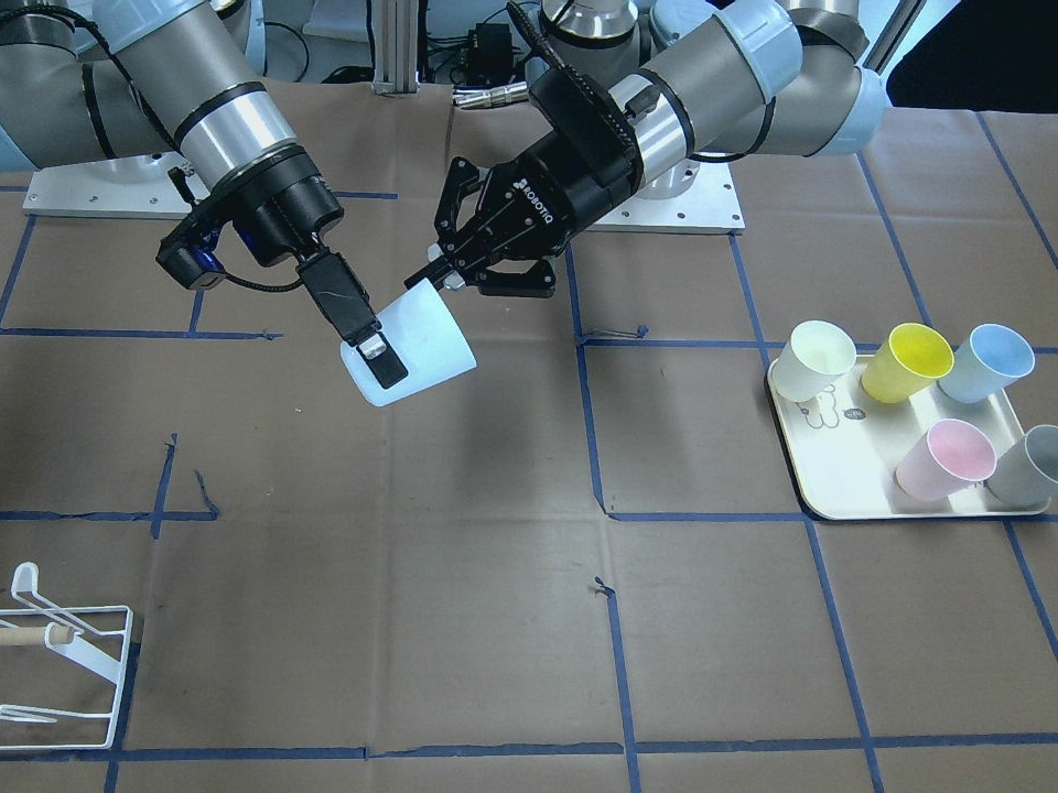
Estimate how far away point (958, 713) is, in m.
0.777
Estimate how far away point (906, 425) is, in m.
0.942
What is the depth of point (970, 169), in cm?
118.0
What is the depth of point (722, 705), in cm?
77.1
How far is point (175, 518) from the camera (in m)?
0.840
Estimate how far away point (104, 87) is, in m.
0.596
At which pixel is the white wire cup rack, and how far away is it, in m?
(35, 674), 0.752 m
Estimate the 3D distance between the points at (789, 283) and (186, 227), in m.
0.825
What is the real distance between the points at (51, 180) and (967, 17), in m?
2.457
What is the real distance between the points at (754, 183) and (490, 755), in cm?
88.1
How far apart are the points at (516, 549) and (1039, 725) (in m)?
0.555
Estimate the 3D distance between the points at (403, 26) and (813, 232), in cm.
65.5
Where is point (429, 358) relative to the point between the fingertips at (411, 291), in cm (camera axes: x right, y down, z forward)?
1.4, 5.3, -3.0
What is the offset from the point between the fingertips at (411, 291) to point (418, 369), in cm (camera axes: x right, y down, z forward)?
0.6, 6.1, -2.8
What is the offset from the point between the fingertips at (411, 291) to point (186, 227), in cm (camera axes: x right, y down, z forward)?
-15.5, -3.7, -5.3
